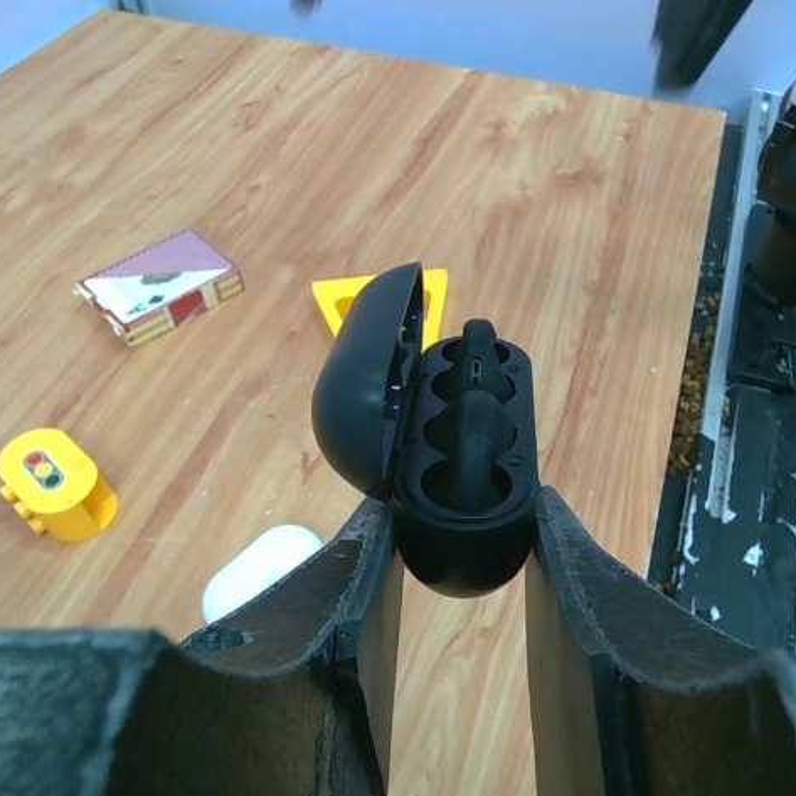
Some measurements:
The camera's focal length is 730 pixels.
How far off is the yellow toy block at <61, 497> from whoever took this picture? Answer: 37.6 centimetres
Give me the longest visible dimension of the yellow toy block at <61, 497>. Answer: 6.9 centimetres
